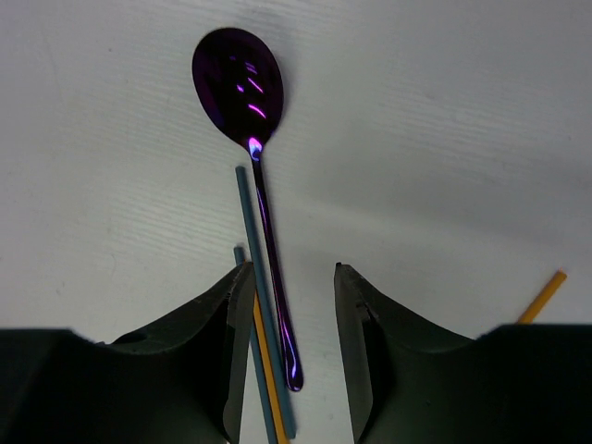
So how far away from us is the spot at (415, 270) in this picture? Give it in centimeters. Format: JSON
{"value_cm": 19.6}

What's the z-distance of the spot at (288, 68) from the camera? Give it in centimeters. Format: JSON
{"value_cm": 16.7}

What distance is there between the spot at (55, 83) and the spot at (388, 307)? Give it in centimeters. Format: JSON
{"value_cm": 19.1}

What's the range from the camera to the spot at (524, 285)? Give it in centimeters. Format: JSON
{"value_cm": 19.2}

what is distance of the spot at (388, 307) to the camera
Give it in centimeters. Format: JSON
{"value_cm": 9.4}

